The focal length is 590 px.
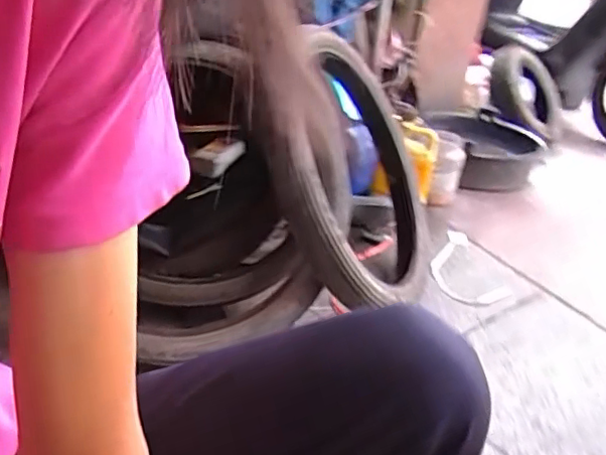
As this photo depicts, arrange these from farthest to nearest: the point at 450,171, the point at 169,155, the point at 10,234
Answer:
the point at 450,171, the point at 169,155, the point at 10,234

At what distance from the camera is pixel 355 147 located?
1547 mm

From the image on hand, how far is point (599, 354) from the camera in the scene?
3.593 feet

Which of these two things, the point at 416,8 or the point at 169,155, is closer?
the point at 169,155

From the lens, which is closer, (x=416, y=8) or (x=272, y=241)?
(x=272, y=241)

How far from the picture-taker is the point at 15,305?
0.26 metres

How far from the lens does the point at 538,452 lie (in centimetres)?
88.2

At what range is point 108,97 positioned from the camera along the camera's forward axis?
24.1 cm

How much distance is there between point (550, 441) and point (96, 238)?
86.5 centimetres

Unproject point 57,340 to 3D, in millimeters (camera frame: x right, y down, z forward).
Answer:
(-108, 50, 259)

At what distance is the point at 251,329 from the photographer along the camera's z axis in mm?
955

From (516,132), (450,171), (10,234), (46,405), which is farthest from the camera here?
(516,132)

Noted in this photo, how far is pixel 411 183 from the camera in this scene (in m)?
1.36

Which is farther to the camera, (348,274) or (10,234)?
(348,274)

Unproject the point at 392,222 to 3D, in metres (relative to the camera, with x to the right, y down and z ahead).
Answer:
(0.217, -0.011, 1.430)

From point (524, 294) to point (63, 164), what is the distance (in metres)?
1.22

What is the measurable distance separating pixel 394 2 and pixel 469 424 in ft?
5.37

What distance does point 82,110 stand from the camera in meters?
0.24

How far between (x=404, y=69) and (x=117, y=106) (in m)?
1.59

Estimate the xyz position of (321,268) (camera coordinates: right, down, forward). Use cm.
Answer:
(2.9, 6.4, 91.9)

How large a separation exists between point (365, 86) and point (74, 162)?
1.20 m

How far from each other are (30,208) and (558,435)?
0.92 metres

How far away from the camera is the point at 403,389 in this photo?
0.33 m
